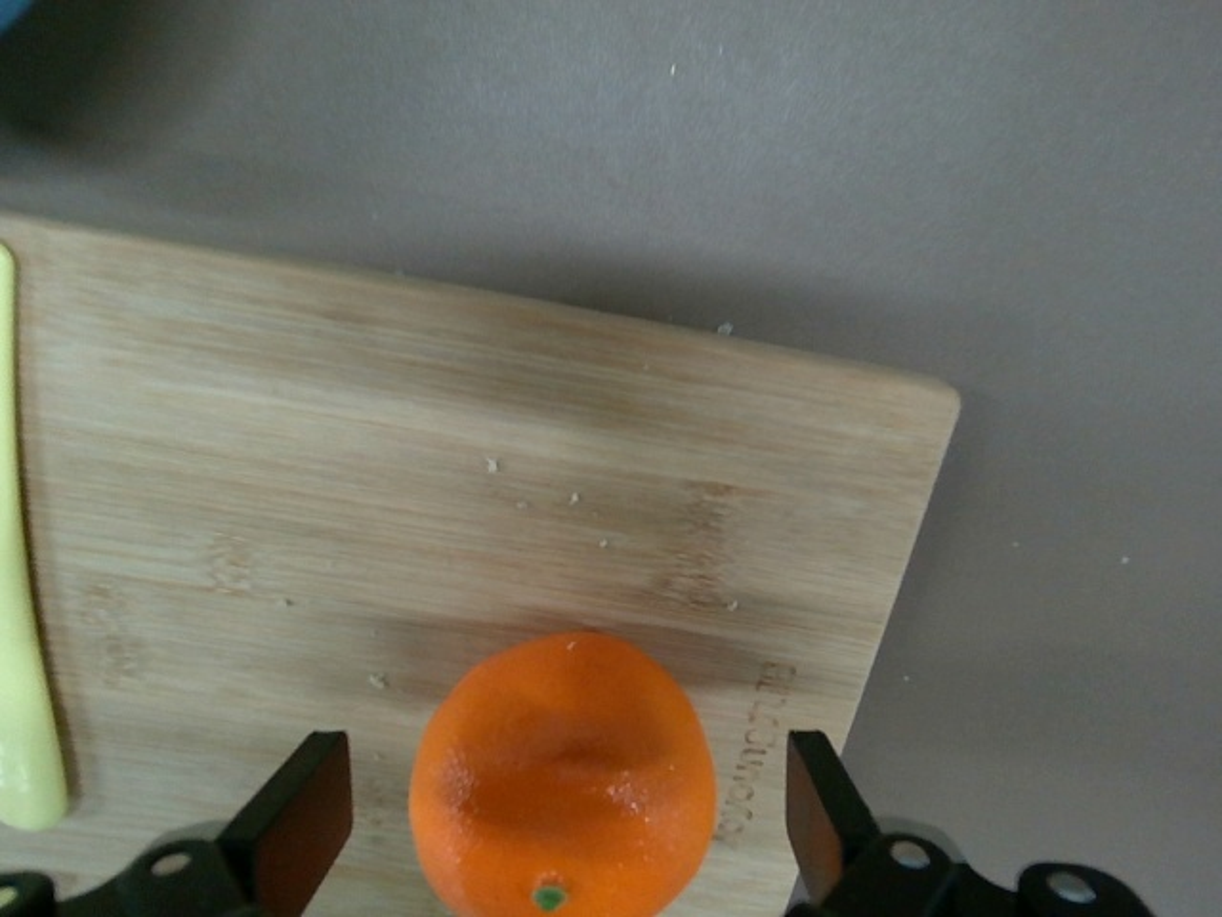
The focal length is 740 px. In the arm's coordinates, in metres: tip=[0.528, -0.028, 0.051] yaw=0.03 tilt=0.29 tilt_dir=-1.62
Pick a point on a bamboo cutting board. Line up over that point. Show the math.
Bamboo cutting board: pixel (319, 486)
Where the gripper would land: (571, 739)
Offset right in the picture: about -0.068 m
Offset up in the picture: about 0.044 m
Picture right, in the arm's axes = (cos(yaw), sin(yaw)) = (cos(0.03), sin(0.03)) = (1.000, 0.030)
Picture up, in the arm's axes = (-sin(yaw), cos(yaw)) = (-0.030, 1.000)
Move = offset right * picture right + offset up * picture up = -0.068 * (1.000, 0.030) + 0.044 * (-0.030, 1.000) = (-0.069, 0.042) m
Goal = tip + move = (0.528, -0.028) + (-0.069, 0.042) = (0.459, 0.014) m
Length of the move = sqrt((-0.069)^2 + 0.042^2) = 0.081 m
Lined up before the move (within 0.02 m)? 0.081 >= 0.02, so no
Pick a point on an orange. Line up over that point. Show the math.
Orange: pixel (562, 797)
Where the gripper would land: (571, 739)
Offset right in the picture: about -0.002 m
Offset up in the picture: about -0.009 m
Picture right, in the arm's axes = (cos(yaw), sin(yaw)) = (cos(0.03), sin(0.03)) = (1.000, 0.030)
Picture up, in the arm's axes = (-sin(yaw), cos(yaw)) = (-0.030, 1.000)
Move = offset right * picture right + offset up * picture up = -0.002 * (1.000, 0.030) + (-0.009) * (-0.030, 1.000) = (-0.002, -0.009) m
Goal = tip + move = (0.528, -0.028) + (-0.002, -0.009) = (0.526, -0.037) m
Length of the move = sqrt((-0.002)^2 + (-0.009)^2) = 0.009 m
Lined up before the move (within 0.02 m)? 0.009 < 0.02, so yes
